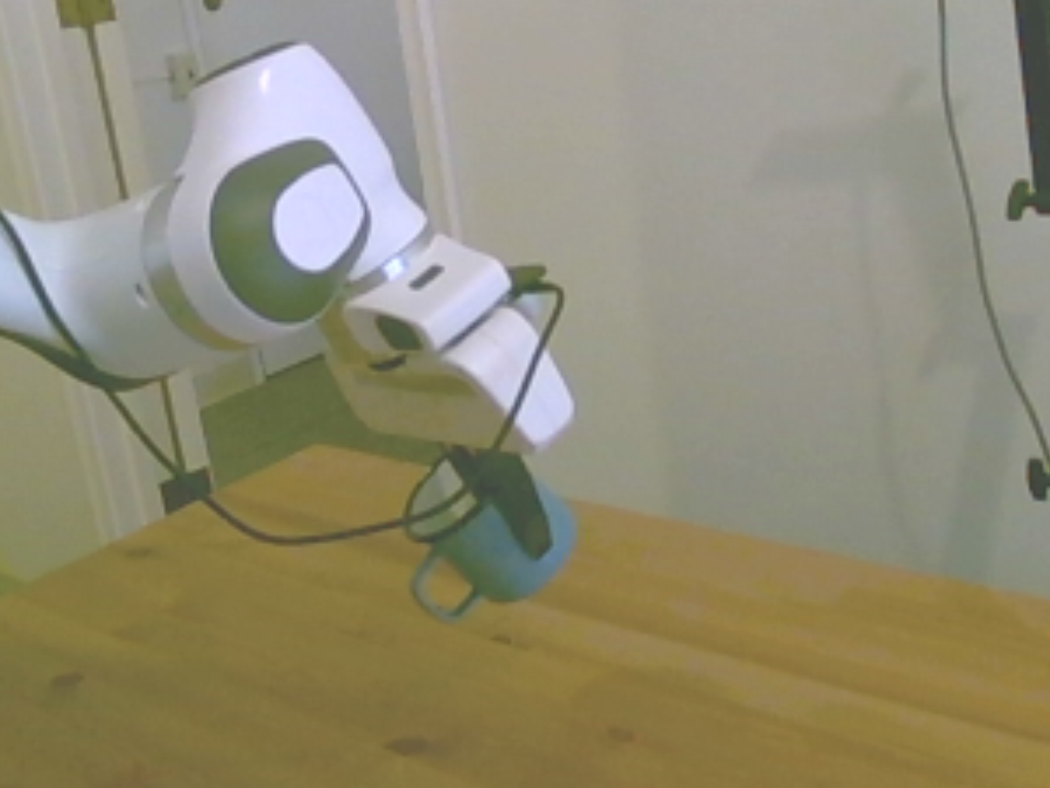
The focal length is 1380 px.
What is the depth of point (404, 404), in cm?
84.8
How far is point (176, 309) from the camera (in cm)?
68.7
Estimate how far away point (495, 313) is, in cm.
75.4
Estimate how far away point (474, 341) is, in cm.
74.0
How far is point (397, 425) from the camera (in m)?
0.877
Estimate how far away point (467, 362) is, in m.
0.734
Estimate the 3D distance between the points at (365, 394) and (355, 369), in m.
0.019
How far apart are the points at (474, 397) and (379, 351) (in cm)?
5.9
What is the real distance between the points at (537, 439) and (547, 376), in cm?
3.5
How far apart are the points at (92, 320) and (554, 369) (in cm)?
24.5
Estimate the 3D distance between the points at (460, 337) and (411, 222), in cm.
7.6
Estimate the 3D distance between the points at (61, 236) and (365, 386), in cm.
22.7
